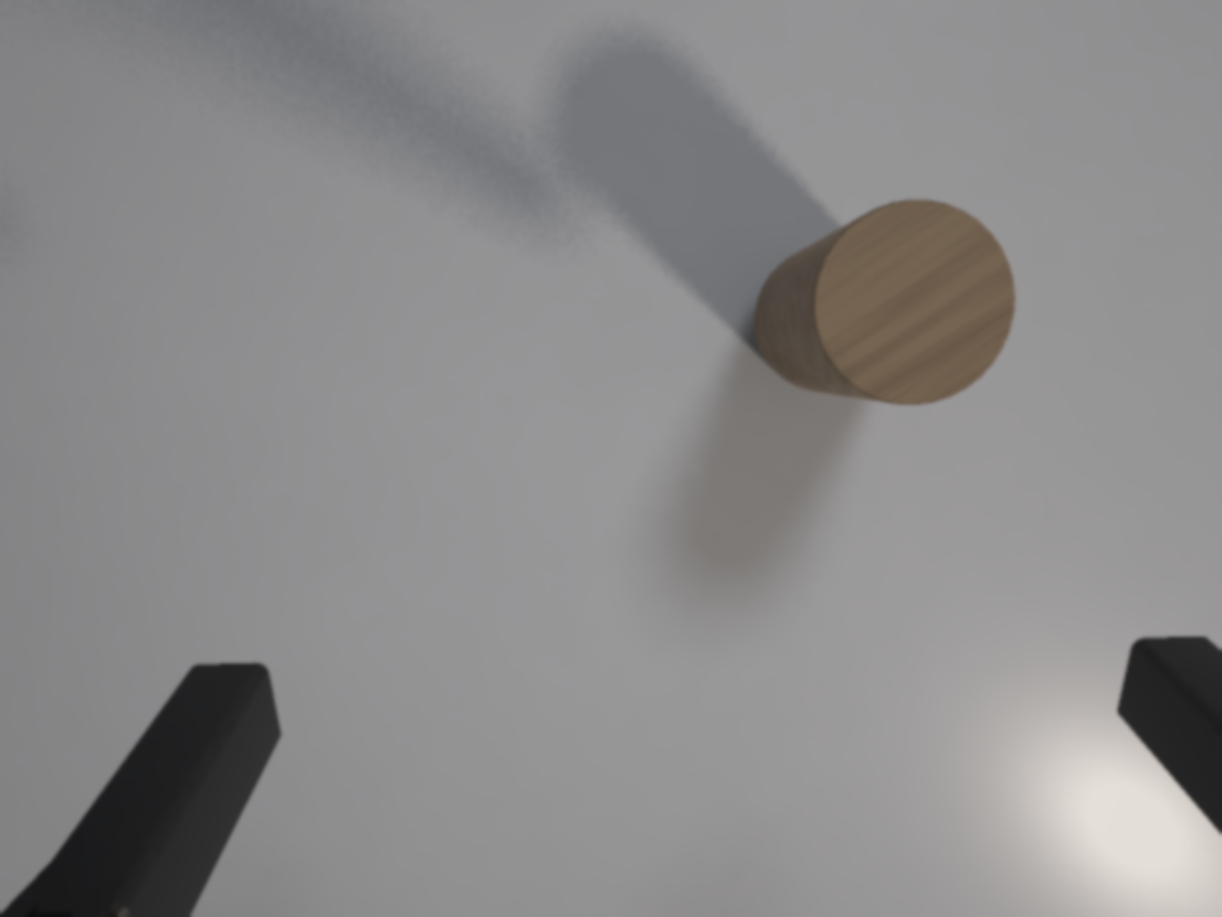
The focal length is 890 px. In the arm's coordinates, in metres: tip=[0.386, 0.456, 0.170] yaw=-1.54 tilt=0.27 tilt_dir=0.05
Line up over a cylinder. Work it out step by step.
Cylinder: at (890, 306)
Where the gripper would land: (656, 530)
Gap right in the image ≈ 0.034 m
Gap up in the image ≈ 0.046 m
Image right, in the arm's axes = (cos(yaw), sin(yaw)) = (cos(-1.54), sin(-1.54)) = (0.031, -1.000)
Image up, in the arm's axes = (-sin(yaw), cos(yaw)) = (1.000, 0.031)
Move = gap right * image right + gap up * image up = 0.034 * (0.031, -1.000) + 0.046 * (1.000, 0.031) = (0.047, -0.033) m
Target = tip + move = (0.386, 0.456) + (0.047, -0.033) = (0.433, 0.423) m
Length of the move = sqrt(0.047^2 + (-0.033)^2) = 0.057 m
Lined up already (within 0.02 m)? 0.057 >= 0.02, so no
